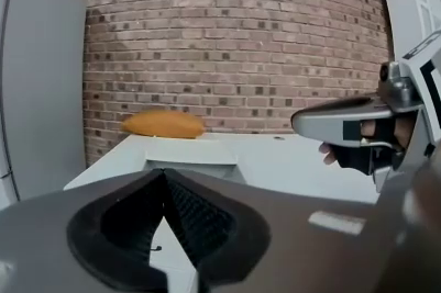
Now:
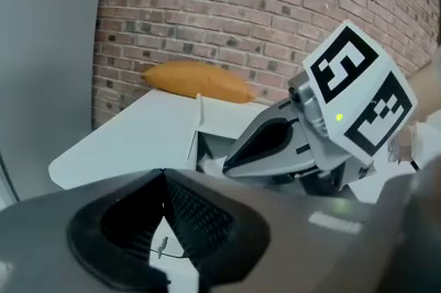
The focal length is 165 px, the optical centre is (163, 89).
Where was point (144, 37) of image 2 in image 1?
[121, 94]
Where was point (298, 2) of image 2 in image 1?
[235, 47]
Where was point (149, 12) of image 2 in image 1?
[122, 74]
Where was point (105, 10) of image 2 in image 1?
[88, 75]
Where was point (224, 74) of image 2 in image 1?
[184, 115]
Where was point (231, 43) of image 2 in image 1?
[187, 90]
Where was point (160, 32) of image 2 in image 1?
[132, 88]
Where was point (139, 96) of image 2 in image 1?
[121, 140]
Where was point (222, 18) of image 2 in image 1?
[177, 72]
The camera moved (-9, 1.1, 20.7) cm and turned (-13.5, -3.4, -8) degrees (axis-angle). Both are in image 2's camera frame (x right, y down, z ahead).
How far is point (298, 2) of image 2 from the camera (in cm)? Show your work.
Match in image 1: (235, 47)
Lens distortion: too large to triangulate
Depth: about 53.1 cm
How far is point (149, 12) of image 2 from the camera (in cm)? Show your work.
Match in image 1: (122, 74)
Lens distortion: too large to triangulate
Depth: about 69.7 cm
